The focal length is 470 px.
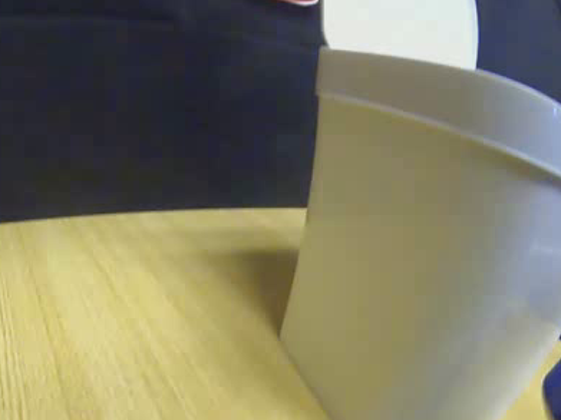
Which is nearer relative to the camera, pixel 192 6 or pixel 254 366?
pixel 254 366

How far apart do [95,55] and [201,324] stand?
1.139 feet

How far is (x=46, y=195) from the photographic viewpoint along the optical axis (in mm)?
488

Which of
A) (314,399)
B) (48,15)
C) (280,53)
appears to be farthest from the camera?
(280,53)

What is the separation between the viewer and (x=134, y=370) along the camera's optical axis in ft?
0.91

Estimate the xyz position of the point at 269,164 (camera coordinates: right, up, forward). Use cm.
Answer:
(-1.3, 7.4, 68.0)

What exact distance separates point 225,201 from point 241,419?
43.2 cm

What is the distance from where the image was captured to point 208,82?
56.7 cm

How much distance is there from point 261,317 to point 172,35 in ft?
1.23

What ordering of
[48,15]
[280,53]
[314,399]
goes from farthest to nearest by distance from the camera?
1. [280,53]
2. [48,15]
3. [314,399]

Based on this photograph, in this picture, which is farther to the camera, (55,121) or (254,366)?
(55,121)

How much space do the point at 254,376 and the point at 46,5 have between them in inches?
17.78

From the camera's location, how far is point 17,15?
39.7cm

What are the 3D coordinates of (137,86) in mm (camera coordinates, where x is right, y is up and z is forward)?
(-149, 167, 511)

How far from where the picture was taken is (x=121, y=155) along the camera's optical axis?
1.747ft

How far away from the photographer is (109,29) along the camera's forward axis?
465mm

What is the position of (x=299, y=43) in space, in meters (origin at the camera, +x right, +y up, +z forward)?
(0.056, 0.268, 0.636)

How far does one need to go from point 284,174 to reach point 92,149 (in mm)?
299

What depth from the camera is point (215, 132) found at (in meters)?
0.60

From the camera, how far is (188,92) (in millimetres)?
556

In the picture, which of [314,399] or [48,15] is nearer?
[314,399]

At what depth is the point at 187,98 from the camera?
55.7cm

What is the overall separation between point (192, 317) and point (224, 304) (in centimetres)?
3.8
